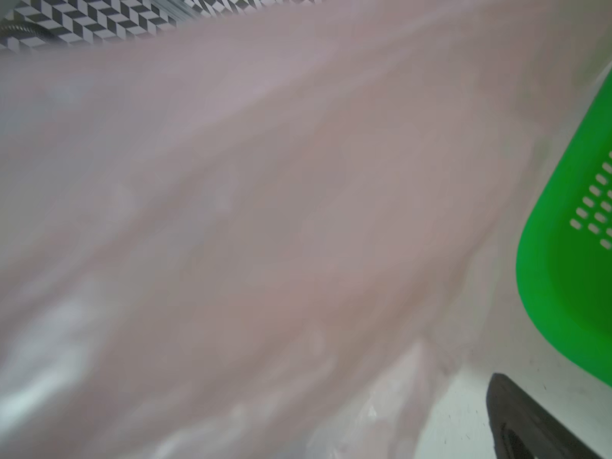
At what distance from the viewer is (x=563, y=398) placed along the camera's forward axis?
147 mm

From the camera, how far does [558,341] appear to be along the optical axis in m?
0.111

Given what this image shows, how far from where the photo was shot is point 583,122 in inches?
5.19

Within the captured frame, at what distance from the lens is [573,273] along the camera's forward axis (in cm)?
12.0

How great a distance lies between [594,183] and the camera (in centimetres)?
12.4

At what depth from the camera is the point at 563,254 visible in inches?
4.83

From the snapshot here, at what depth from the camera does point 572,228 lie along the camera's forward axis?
0.410 ft

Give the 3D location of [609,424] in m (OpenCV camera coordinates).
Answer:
(0.181, 0.110, 0.123)

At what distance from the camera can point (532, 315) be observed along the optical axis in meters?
0.123

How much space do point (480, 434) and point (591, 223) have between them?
0.168 m

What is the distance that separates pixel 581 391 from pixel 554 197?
0.125 m

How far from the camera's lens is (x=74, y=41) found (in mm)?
539

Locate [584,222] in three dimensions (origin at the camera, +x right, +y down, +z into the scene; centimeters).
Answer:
(16.0, -0.4, 12.4)

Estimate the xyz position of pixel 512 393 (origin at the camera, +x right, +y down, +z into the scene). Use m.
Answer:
(0.062, 0.046, 0.067)

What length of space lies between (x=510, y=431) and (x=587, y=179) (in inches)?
5.67
